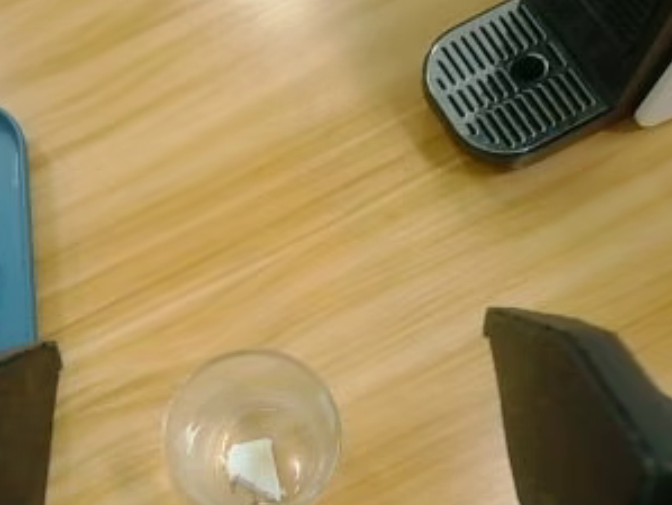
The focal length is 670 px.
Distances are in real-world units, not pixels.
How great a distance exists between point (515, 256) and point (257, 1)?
0.725 feet

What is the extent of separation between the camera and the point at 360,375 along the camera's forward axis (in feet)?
1.140

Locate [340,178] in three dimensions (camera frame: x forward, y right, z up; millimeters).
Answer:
(394, 2, 40)

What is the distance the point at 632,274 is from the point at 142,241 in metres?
0.265

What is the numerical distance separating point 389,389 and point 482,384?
0.047m

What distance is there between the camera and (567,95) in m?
0.389

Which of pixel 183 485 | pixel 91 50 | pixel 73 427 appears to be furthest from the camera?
pixel 91 50

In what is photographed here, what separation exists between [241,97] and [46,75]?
0.397ft

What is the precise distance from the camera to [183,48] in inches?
16.86

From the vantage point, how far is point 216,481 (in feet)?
1.012

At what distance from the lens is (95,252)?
37.3cm

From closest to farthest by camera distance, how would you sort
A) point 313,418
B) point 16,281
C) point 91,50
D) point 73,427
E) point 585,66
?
point 313,418 → point 73,427 → point 16,281 → point 585,66 → point 91,50

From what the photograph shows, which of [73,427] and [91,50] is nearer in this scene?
[73,427]

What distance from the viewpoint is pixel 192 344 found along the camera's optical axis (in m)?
0.353

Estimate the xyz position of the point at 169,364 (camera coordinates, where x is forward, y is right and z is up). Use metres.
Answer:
(0.347, -0.089, -0.059)

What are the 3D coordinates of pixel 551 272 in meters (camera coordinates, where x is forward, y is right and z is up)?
(0.373, 0.114, -0.012)

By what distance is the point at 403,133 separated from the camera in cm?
40.6

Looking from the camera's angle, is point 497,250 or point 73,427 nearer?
point 73,427

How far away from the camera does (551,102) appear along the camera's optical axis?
1.263ft

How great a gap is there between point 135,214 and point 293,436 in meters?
0.156

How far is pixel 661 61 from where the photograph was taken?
14.09 inches

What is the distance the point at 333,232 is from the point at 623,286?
156mm

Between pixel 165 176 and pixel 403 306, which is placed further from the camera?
pixel 165 176
